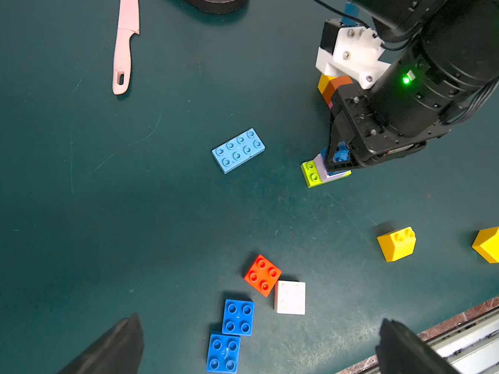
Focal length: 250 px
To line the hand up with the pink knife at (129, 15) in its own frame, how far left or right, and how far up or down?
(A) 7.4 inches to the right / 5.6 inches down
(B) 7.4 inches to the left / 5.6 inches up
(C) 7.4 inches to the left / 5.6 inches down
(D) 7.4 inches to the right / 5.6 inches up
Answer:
(B)
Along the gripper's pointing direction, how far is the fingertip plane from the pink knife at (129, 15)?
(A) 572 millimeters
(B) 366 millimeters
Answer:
(B)
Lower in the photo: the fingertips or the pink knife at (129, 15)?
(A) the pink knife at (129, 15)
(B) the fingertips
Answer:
(B)
